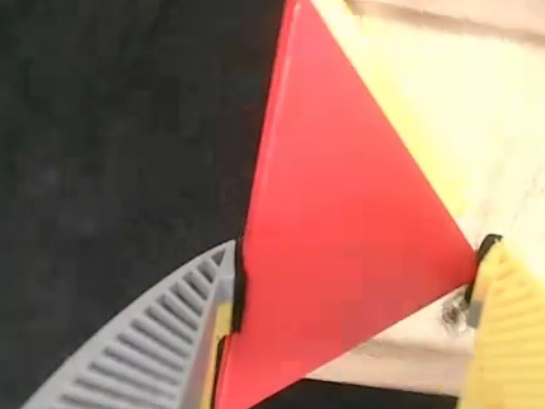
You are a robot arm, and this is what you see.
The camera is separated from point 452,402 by 19.0 centimetres.
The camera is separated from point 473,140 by 16.3 centimetres.
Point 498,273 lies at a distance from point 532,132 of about 6.6 centimetres.
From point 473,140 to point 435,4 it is 4.0 centimetres.
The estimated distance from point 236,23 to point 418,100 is 5.4 centimetres.
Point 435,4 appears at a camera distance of 14.8 centimetres.
